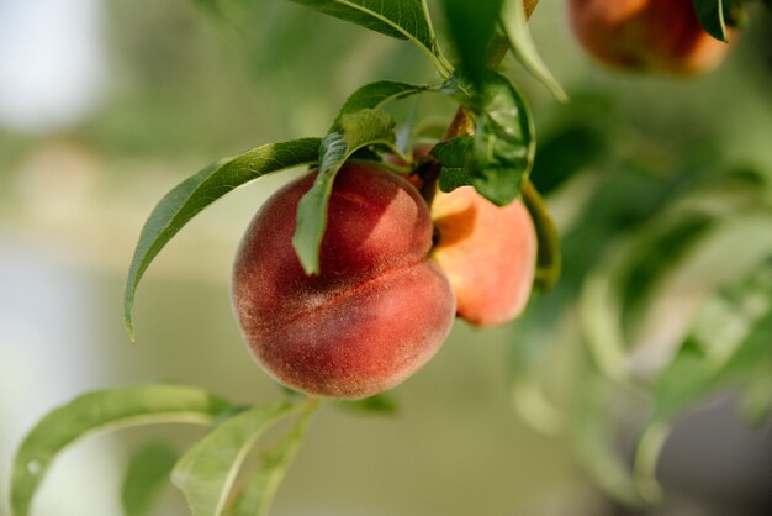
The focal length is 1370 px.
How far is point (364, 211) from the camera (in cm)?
38.8
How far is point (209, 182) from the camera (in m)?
0.372
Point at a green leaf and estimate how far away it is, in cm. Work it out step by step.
Pixel: (202, 198)
Edge pixels: (123, 294), (318, 138)
Size in pixels = sqrt((318 - 123)**2 + (294 - 138)**2) = 250 px
True size ~ 6.8 cm
Distance = focal length * true size / size in pixels = 1370 * 6.8 / 250 = 37.3 cm
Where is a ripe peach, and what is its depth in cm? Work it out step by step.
Pixel: (348, 293)
Edge pixels: (299, 389), (395, 177)
Size in pixels = sqrt((395 - 299)**2 + (389 - 177)**2) = 233 px
True size ~ 6.7 cm
Distance = focal length * true size / size in pixels = 1370 * 6.7 / 233 = 39.4 cm
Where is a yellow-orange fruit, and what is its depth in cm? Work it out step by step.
Pixel: (485, 254)
Edge pixels: (463, 187), (507, 321)
Size in pixels = sqrt((507 - 463)**2 + (321 - 187)**2) = 141 px
True size ~ 4.6 cm
Distance = focal length * true size / size in pixels = 1370 * 4.6 / 141 = 44.7 cm
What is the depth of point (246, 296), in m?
0.395
